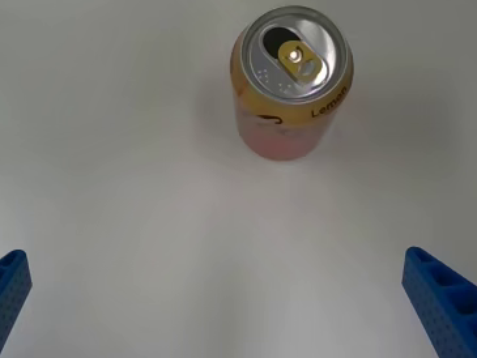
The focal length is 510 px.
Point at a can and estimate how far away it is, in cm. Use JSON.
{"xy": [286, 81], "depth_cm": 26.0}
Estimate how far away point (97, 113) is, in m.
0.388
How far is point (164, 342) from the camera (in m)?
0.338
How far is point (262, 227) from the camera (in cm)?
35.5
